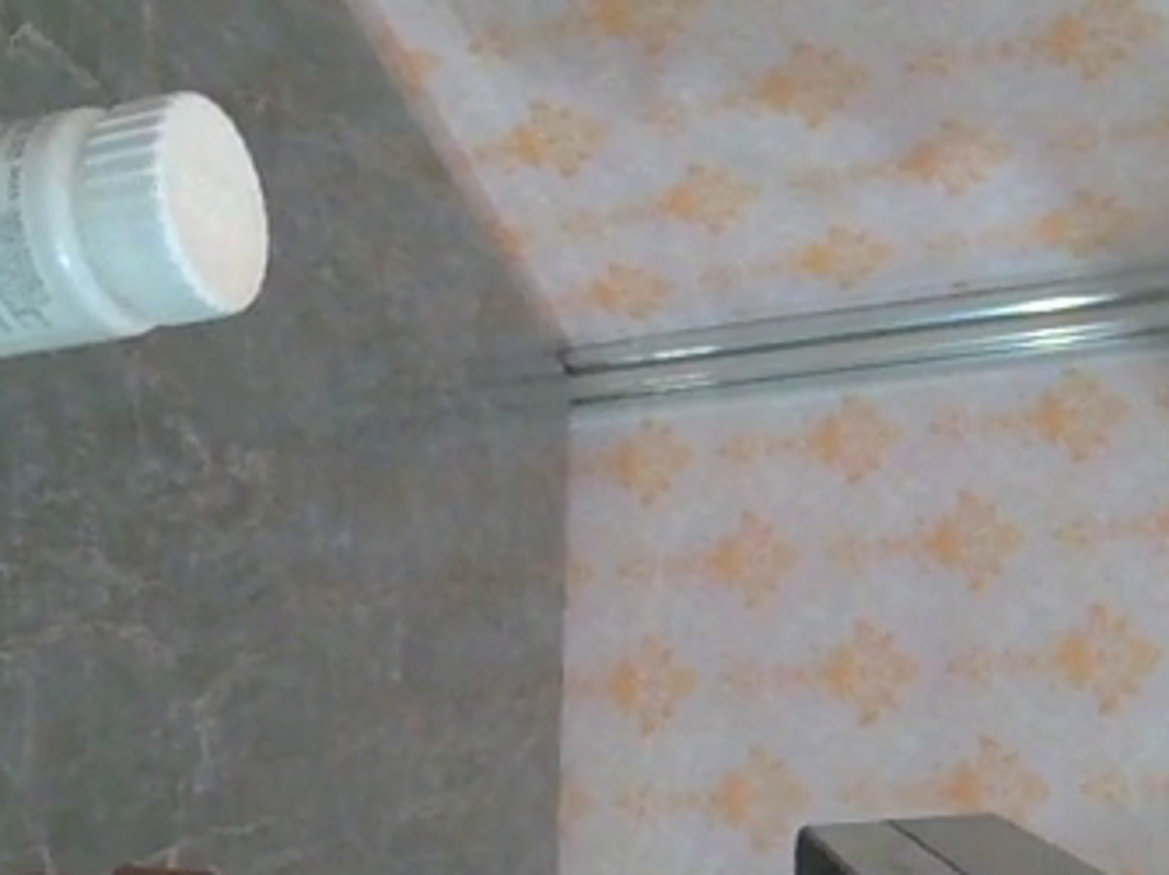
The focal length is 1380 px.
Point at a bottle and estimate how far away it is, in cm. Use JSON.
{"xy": [78, 225], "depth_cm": 24.8}
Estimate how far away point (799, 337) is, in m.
0.820
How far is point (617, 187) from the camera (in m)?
0.714
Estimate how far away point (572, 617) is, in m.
0.833
